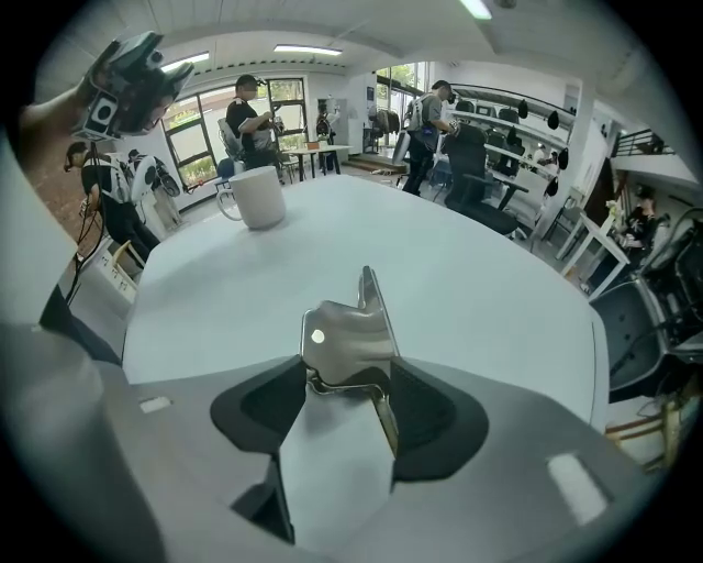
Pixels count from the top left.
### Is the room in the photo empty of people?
No, several people are present.

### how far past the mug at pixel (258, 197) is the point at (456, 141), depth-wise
0.734 m.

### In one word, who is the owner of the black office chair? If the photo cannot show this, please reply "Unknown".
Unknown

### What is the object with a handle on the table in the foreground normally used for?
Holding drinks

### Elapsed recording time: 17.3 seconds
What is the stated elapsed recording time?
The stated elapsed recording time is 17.3 seconds.

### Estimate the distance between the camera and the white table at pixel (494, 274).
0.186 m.

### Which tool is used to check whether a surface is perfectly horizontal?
A spirit level

